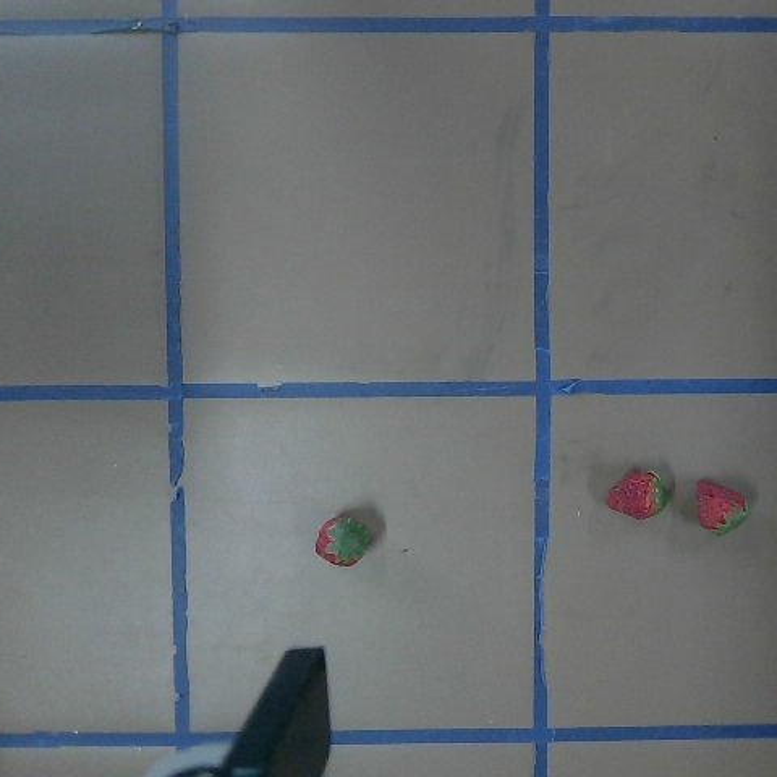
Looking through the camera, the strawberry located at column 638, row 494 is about 48.1 cm away.
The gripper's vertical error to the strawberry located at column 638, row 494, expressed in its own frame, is 4.2 cm down.
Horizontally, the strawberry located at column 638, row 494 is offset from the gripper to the right.
